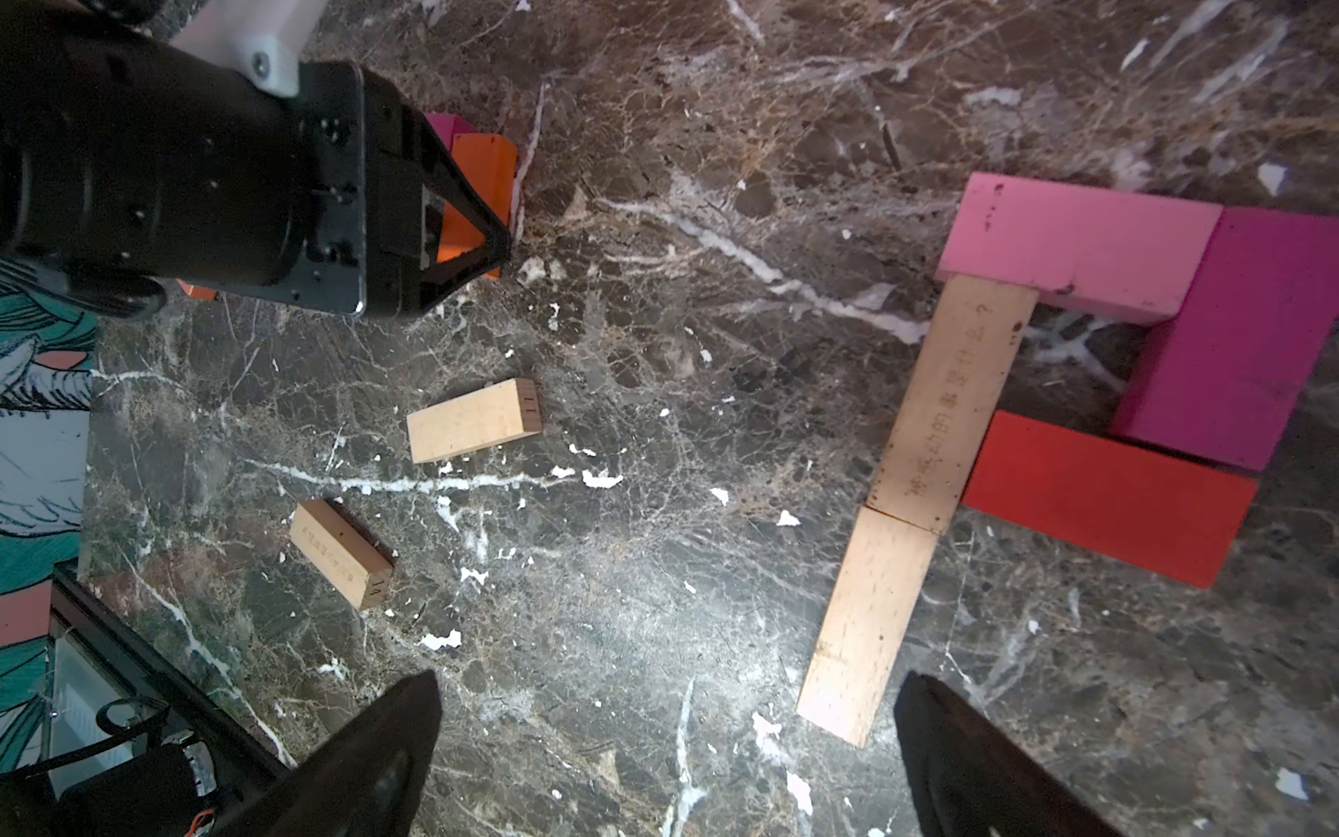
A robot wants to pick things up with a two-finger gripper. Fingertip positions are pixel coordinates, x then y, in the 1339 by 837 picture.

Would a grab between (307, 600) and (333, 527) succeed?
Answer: No

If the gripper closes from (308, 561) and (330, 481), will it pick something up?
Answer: Yes

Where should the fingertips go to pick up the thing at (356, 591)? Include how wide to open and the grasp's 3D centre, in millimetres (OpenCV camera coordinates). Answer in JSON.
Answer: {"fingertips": [[315, 587], [354, 484]], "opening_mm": 74, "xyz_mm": [-204, 62, 292]}

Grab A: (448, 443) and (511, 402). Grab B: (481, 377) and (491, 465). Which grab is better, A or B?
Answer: B

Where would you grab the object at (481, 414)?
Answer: [[471, 376], [486, 472]]

